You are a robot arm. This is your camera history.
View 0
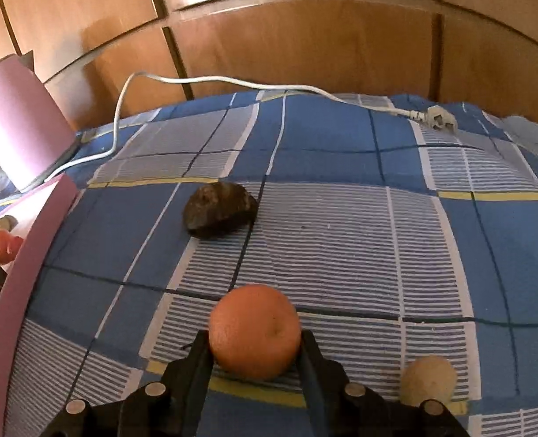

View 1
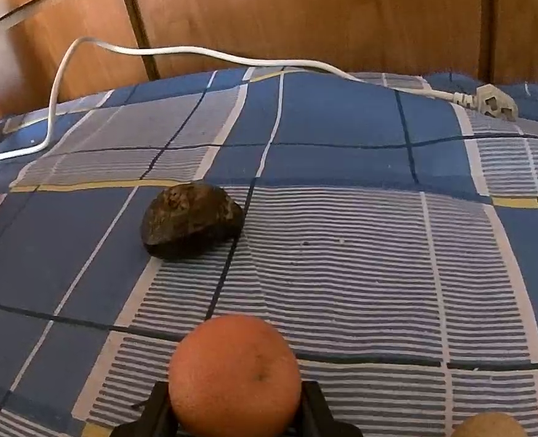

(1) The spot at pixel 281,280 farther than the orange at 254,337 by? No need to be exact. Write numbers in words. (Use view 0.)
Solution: Two inches.
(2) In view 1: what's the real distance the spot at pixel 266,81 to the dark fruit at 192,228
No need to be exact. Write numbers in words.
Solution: Eight inches.
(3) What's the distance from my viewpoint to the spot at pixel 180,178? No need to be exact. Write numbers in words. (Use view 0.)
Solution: Nine inches.
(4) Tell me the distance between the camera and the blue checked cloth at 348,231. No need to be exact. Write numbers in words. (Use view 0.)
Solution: Seven inches.
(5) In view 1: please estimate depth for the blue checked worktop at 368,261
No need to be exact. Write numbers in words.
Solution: Six inches.
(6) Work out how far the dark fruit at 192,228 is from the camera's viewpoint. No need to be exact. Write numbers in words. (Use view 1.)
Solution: Six inches.
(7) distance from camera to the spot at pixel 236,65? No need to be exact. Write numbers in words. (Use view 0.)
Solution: Fourteen inches.
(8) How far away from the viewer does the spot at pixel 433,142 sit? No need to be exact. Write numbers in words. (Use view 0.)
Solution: Eight inches.
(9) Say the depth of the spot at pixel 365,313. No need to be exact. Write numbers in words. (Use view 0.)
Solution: Five inches.
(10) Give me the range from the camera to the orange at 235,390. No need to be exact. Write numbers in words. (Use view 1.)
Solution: Four inches.
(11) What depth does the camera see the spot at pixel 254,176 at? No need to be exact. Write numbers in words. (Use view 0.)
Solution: Nine inches.
